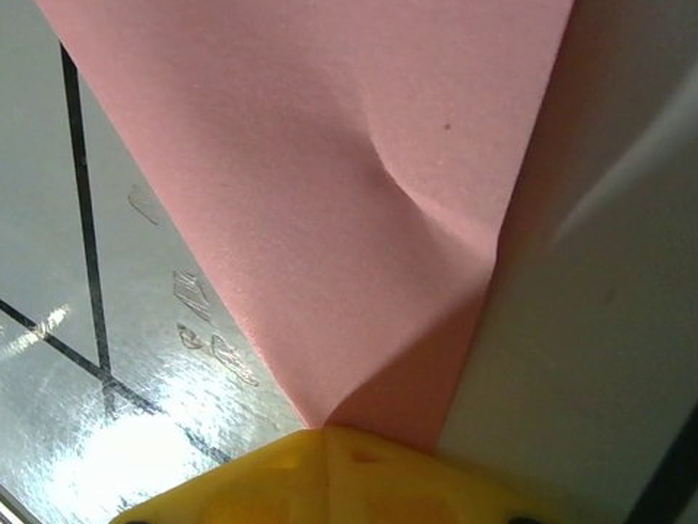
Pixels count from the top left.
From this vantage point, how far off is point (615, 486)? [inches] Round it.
3 in
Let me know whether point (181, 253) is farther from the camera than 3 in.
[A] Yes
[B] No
A
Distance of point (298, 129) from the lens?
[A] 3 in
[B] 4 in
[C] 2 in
A
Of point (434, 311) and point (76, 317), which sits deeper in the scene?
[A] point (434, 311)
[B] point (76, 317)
B
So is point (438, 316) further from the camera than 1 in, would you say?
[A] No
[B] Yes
B
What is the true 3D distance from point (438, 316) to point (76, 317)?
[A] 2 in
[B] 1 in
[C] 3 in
C
